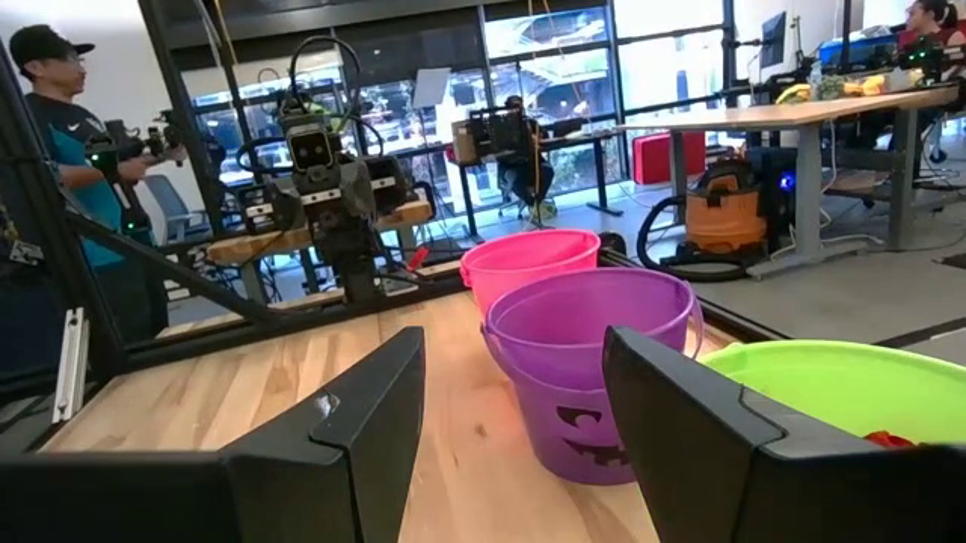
Input: Give the two-axis move, ignoring depth, that centers the gripper on the lime green bucket seen at (870, 389). Roughly is fine. Tell me briefly.
Output: That's 18 cm to the right and 8 cm down.
